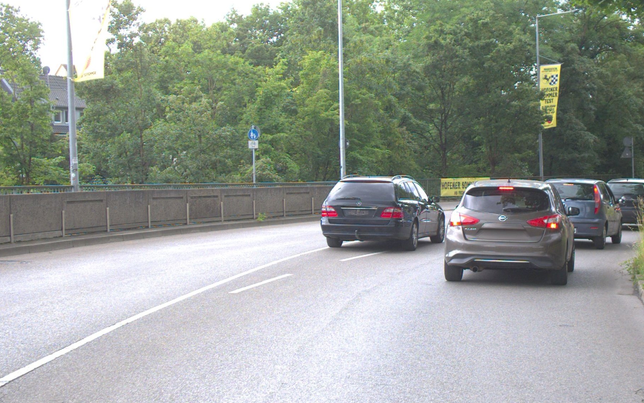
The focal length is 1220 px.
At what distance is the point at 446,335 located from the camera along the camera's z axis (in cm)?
1213

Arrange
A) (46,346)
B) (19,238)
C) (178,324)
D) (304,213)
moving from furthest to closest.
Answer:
(304,213) → (19,238) → (178,324) → (46,346)

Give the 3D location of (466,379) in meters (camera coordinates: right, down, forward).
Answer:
(1.14, 1.39, 9.62)

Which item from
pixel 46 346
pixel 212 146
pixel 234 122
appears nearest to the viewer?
pixel 46 346

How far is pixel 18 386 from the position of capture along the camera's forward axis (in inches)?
350

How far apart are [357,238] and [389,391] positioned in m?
14.3

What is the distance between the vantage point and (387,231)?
23130 mm

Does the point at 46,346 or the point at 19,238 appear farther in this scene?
the point at 19,238

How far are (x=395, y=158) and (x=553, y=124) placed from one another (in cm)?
1440

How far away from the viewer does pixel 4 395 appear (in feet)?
28.1

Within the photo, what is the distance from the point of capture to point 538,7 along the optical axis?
2971 inches

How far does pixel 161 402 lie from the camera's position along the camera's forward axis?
8331mm

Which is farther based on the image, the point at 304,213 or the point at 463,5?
the point at 463,5

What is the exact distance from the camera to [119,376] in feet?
30.6

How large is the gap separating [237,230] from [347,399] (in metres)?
22.5

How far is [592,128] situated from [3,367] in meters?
67.8

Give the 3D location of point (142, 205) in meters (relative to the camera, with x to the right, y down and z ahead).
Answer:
(-4.06, 0.10, 27.60)

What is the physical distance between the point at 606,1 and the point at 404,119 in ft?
136

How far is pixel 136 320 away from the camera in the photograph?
12827 millimetres

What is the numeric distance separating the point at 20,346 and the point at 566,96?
201 ft

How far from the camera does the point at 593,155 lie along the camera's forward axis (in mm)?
74958

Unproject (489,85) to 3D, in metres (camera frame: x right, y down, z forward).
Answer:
(9.47, -6.50, 68.88)
